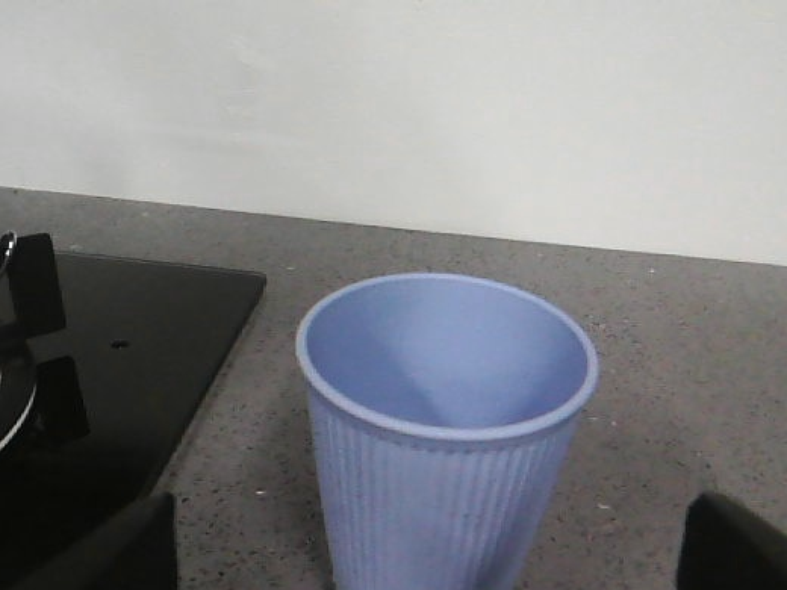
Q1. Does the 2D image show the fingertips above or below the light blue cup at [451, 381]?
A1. Below

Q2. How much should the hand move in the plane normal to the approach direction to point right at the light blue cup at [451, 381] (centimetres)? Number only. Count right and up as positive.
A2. 0.5, -2.9

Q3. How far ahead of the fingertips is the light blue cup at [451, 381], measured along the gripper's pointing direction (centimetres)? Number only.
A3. 13.5

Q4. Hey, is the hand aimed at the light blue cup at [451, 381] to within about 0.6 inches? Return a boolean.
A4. False

